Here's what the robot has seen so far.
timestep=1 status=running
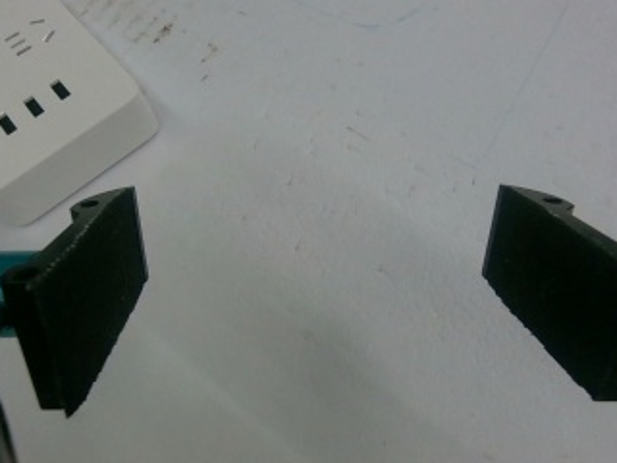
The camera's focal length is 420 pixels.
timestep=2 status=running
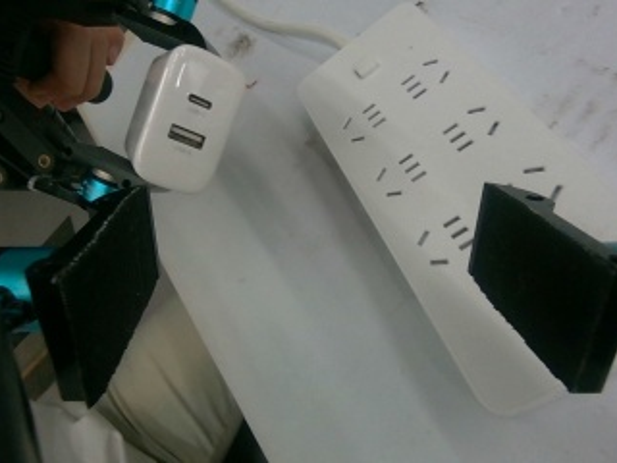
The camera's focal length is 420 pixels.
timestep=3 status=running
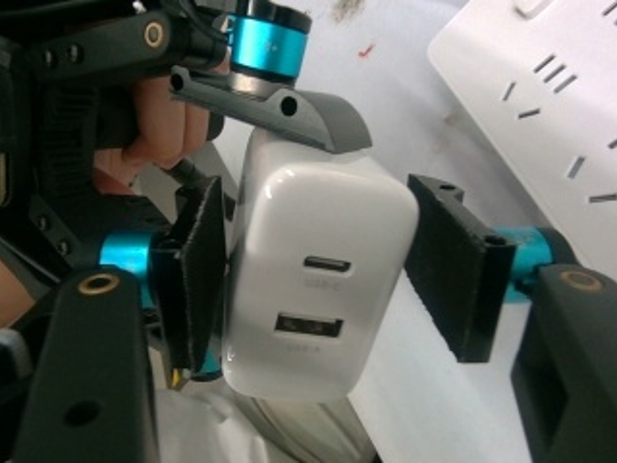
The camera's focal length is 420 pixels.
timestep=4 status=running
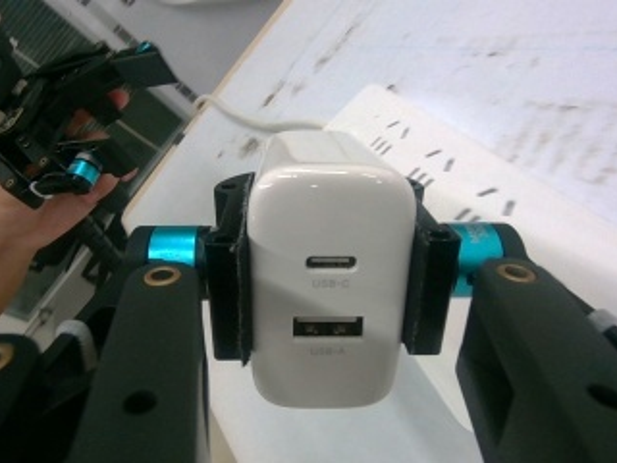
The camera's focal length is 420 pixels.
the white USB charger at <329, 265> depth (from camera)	86 mm
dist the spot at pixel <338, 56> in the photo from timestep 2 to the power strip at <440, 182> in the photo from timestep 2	114 mm
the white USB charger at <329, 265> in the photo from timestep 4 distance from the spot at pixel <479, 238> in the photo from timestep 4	33 mm
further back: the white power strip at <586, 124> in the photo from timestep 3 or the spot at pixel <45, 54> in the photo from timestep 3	The white power strip at <586, 124> in the photo from timestep 3
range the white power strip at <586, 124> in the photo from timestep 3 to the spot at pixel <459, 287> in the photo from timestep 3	101 mm
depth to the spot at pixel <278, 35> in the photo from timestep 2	349 mm
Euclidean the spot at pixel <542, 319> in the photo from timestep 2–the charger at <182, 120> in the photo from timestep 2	118 mm
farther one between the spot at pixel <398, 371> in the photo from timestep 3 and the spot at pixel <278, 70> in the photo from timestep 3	The spot at pixel <398, 371> in the photo from timestep 3
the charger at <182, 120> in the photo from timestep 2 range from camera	140 mm
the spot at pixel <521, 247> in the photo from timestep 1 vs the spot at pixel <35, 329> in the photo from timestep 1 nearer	The spot at pixel <35, 329> in the photo from timestep 1
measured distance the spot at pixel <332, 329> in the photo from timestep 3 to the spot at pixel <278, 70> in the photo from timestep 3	51 mm
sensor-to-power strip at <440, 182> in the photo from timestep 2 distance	203 mm
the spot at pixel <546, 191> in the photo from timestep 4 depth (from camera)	176 mm
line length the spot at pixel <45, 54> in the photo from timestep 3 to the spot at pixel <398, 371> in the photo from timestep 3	191 mm
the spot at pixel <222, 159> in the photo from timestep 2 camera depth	326 mm
